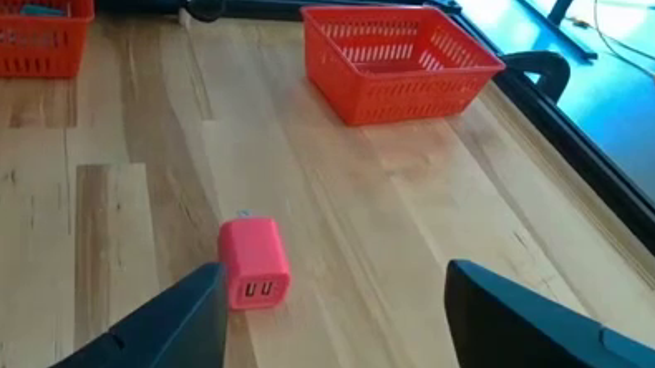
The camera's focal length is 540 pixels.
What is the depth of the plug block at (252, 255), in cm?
29.9
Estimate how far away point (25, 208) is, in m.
0.321
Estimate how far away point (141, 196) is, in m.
0.347
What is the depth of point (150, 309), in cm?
8.1
